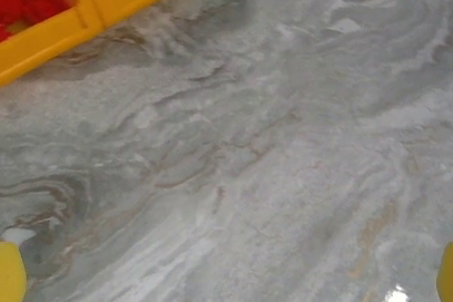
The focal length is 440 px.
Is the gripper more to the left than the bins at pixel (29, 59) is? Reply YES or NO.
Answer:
NO
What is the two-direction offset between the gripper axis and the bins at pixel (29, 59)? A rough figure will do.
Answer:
left: 6 inches, down: 2 inches
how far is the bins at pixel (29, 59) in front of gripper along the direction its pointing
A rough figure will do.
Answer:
10 inches
